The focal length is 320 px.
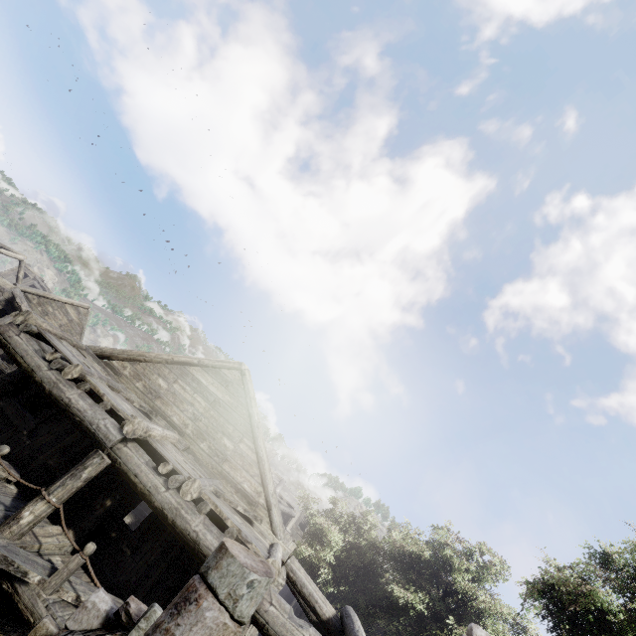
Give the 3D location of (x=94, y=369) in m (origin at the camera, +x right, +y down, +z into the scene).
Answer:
(-6.39, 1.47, 9.11)

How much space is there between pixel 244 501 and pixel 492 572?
14859mm

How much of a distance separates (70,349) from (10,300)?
657 inches

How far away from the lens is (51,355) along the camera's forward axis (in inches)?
312

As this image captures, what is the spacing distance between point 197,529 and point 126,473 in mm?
1913

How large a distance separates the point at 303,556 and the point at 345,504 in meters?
3.71

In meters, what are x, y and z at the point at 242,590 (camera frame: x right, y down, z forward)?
(-0.53, 1.91, 2.23)

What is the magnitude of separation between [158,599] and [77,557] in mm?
2647

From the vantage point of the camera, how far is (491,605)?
47.8 ft

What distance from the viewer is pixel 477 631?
5.05 metres

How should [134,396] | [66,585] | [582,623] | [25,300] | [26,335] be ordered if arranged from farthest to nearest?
[25,300], [134,396], [26,335], [582,623], [66,585]

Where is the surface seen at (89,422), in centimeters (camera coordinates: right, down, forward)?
(-499, 229, 696)

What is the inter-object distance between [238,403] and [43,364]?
514 centimetres

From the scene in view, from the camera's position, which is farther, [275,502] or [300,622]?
[275,502]

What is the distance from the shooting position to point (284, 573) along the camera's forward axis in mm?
8023

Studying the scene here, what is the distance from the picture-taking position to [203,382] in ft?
35.0

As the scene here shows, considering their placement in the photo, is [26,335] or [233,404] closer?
[26,335]

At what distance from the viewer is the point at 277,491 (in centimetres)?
2588

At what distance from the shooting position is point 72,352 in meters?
8.96

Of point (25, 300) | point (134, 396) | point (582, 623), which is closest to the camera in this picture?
point (582, 623)

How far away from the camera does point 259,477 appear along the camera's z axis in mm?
9219

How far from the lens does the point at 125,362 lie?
10.7 metres

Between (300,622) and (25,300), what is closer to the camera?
(300,622)
